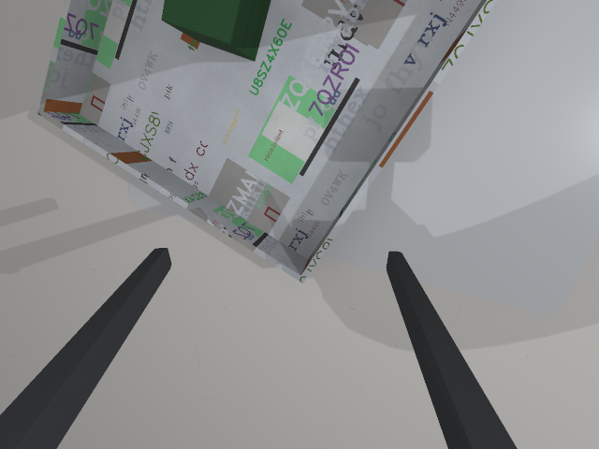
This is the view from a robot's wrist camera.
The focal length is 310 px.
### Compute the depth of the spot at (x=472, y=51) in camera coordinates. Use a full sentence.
Along the camera's viewing axis, the spot at (x=472, y=51) is 18.5 cm out.

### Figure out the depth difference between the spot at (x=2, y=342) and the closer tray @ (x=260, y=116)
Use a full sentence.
The spot at (x=2, y=342) is farther from the camera than the tray @ (x=260, y=116) by 12.5 cm.

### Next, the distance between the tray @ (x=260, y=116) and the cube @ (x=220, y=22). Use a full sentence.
The real-world distance between the tray @ (x=260, y=116) and the cube @ (x=220, y=22) is approximately 6.2 cm.

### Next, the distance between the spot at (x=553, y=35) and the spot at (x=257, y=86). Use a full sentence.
distance from the spot at (x=553, y=35) to the spot at (x=257, y=86) is roughly 17.7 cm

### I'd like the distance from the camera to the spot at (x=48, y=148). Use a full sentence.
Measured from the camera, the spot at (x=48, y=148) is 26.2 cm away.

